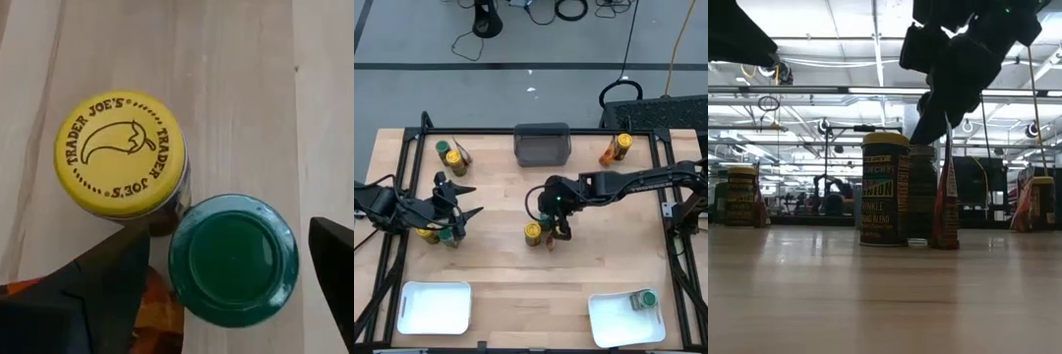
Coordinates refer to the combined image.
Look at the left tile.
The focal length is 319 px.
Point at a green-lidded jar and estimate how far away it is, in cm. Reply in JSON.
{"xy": [232, 258], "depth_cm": 10.7}
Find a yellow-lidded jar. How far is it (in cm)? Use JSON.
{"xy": [118, 152], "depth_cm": 11.7}
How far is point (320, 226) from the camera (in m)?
0.101
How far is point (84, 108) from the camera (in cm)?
12.0
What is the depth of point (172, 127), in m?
0.120
